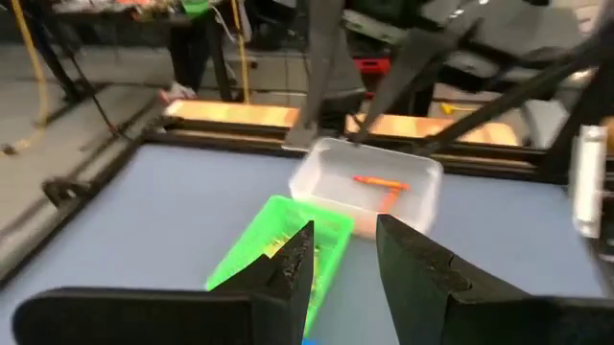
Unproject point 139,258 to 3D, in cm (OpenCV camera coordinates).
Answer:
(-22.5, 10.9, 40.8)

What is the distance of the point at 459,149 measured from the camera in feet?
1.75

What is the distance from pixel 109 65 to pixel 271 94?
1.79 m

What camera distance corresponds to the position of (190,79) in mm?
2228

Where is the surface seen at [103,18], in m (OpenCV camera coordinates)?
(-1.072, -0.815, 1.593)

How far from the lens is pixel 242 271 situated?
0.07m

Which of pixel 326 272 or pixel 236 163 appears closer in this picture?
pixel 326 272

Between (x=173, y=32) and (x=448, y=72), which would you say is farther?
(x=173, y=32)

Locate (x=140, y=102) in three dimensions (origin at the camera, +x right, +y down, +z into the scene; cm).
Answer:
(-133.3, -58.0, 243.1)

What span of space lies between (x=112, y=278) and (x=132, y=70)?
10.173ft

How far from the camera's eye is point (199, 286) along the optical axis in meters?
0.38

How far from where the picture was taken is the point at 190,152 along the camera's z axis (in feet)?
1.88

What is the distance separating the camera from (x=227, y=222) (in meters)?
0.45

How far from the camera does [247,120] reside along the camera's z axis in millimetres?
643

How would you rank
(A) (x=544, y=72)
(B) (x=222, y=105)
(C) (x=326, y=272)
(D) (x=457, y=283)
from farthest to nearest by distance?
(B) (x=222, y=105), (A) (x=544, y=72), (C) (x=326, y=272), (D) (x=457, y=283)

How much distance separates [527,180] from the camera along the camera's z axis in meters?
0.48

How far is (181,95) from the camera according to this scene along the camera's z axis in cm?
227.9

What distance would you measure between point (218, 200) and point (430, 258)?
44.4cm

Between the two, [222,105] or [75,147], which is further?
[75,147]

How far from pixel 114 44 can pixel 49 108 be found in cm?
122.8

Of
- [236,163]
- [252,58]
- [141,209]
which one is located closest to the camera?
[141,209]

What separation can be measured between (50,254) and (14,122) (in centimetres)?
268.5

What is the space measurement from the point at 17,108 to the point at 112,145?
114.8 centimetres
